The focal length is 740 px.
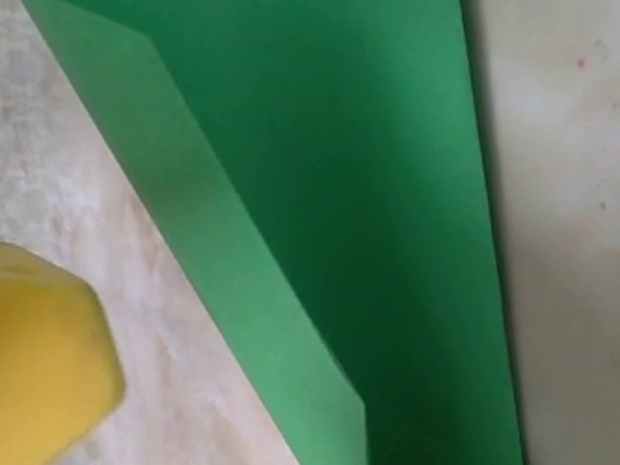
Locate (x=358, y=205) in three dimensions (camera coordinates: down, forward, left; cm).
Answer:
(-0.3, 9.4, -0.6)

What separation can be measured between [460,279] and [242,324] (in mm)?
54

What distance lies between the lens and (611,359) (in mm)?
64

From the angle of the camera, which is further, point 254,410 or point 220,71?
point 254,410

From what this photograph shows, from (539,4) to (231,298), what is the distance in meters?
0.074

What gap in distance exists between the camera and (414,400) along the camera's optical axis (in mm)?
89

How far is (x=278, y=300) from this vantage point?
0.369ft

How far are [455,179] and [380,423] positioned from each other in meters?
0.036

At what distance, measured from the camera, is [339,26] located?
0.300 ft

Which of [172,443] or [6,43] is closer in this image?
[172,443]

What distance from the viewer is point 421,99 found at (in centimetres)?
8.2

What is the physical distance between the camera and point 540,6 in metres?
0.069

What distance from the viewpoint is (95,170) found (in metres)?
0.210

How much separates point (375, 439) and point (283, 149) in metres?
0.042

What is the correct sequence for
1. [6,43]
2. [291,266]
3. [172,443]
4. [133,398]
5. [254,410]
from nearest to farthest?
[291,266] → [254,410] → [172,443] → [133,398] → [6,43]

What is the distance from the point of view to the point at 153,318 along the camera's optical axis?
0.180m

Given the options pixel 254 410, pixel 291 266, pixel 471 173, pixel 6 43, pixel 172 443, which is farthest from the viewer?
pixel 6 43

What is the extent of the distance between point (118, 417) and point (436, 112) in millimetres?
171

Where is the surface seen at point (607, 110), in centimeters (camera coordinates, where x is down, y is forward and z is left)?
(-1.1, 6.3, -2.6)

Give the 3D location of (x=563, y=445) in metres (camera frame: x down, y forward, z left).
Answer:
(0.021, 0.070, -0.025)

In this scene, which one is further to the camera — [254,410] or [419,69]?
[254,410]

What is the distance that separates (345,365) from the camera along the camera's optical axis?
0.330 ft

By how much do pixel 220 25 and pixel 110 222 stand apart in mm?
107
